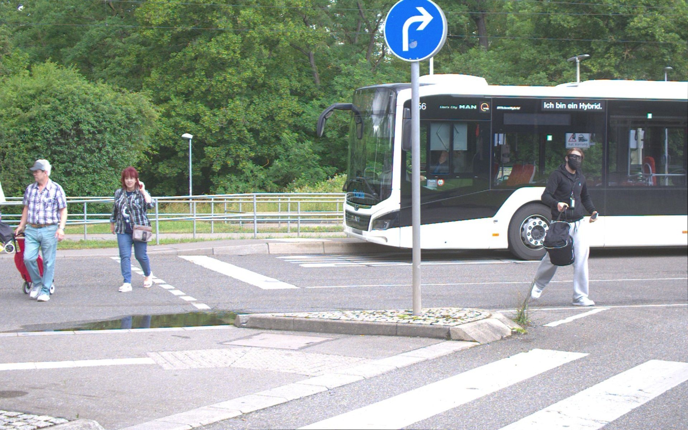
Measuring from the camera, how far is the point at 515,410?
7948 millimetres

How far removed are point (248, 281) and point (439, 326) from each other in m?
5.99

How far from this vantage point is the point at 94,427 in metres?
6.82

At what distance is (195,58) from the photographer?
209 ft

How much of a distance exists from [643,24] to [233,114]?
22.6 meters

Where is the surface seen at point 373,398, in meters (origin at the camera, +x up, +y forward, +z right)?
(-1.27, 8.34, 0.22)

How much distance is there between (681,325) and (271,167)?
4899cm

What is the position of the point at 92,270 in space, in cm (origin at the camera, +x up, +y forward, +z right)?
(-88, 1822, -371)

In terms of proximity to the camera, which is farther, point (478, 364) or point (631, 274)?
point (631, 274)

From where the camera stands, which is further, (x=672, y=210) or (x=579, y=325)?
(x=672, y=210)

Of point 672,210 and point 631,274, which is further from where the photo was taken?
point 672,210

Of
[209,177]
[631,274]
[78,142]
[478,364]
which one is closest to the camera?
[478,364]

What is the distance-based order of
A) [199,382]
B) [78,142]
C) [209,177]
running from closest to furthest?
[199,382] → [78,142] → [209,177]

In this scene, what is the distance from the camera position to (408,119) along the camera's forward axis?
1942 centimetres

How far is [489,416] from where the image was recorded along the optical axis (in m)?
7.80

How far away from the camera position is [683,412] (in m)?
7.97

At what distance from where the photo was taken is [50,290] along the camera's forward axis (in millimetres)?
14286

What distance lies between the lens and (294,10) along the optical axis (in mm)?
62263

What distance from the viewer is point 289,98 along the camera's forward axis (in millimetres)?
62381

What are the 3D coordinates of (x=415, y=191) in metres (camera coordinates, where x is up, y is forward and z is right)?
(0.30, 19.73, 1.18)

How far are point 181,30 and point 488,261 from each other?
45.6m

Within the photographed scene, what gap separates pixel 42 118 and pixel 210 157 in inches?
926

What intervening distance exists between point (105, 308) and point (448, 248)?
754 cm
